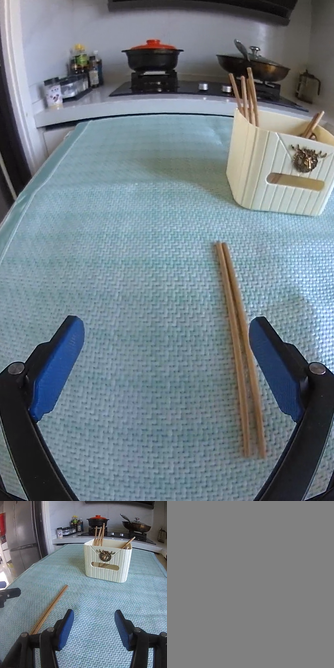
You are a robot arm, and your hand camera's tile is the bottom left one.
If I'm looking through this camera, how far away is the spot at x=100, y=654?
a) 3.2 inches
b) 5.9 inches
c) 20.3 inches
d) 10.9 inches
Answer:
b
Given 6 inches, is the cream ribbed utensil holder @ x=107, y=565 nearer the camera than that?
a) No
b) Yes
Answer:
a
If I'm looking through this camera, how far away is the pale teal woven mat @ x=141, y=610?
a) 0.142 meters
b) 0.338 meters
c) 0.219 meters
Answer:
c
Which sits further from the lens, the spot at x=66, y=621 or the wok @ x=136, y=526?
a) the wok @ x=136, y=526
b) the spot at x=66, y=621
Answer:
a
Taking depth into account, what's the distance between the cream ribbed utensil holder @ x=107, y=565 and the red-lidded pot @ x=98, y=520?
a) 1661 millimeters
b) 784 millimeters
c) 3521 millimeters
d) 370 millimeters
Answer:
b
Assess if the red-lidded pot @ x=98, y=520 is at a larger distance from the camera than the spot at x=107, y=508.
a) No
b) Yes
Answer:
a
